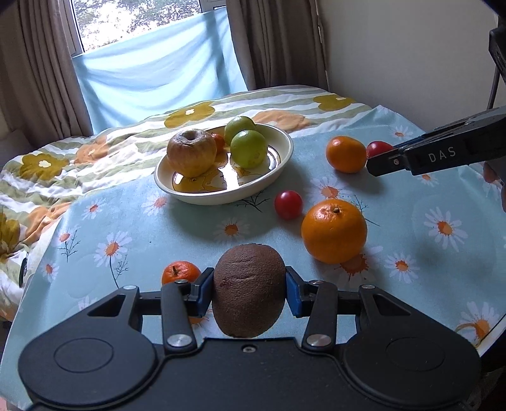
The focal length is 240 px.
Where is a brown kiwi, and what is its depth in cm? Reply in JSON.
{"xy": [250, 286], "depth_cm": 11.9}
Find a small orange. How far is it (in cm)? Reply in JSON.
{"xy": [345, 153], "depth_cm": 27.6}
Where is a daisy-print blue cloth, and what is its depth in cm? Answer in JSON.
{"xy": [435, 250], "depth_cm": 19.0}
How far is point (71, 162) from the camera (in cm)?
98.4
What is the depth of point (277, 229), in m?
0.250
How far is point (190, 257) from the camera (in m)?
0.241
